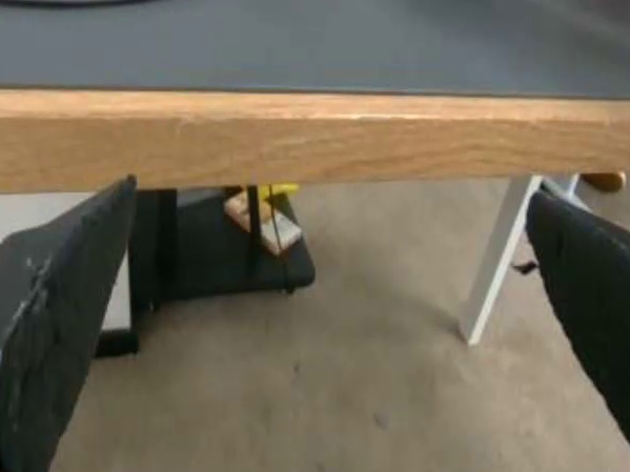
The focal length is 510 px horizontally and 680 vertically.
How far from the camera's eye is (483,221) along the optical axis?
1.680 m

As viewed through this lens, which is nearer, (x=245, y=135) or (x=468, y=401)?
(x=245, y=135)

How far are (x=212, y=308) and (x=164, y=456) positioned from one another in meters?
0.319

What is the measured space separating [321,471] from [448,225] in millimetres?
842

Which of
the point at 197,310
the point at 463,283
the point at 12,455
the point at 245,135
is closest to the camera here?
the point at 12,455

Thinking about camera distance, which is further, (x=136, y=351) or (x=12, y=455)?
(x=136, y=351)

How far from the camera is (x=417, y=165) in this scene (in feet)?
0.659

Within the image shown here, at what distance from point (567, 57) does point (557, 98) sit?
0.179 feet

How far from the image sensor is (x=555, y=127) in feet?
0.706

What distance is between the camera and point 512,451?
108.3cm

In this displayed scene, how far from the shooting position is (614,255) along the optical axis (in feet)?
0.330

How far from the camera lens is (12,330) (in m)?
0.074

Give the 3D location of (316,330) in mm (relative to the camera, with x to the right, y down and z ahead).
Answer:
(0, 166, 1220)

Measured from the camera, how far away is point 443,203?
5.590 feet

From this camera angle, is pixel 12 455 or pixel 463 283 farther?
pixel 463 283

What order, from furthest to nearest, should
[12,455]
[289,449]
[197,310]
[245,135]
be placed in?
[197,310] > [289,449] > [245,135] > [12,455]

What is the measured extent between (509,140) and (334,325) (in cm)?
104.9

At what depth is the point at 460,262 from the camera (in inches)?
59.27

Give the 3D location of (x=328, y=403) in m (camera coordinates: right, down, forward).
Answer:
(0.027, 0.262, 1.085)

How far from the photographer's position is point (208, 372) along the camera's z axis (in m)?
1.086

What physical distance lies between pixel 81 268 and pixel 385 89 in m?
0.133

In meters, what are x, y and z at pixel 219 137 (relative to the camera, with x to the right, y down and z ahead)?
(-0.032, -0.025, 0.168)

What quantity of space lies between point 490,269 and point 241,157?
1.150 metres
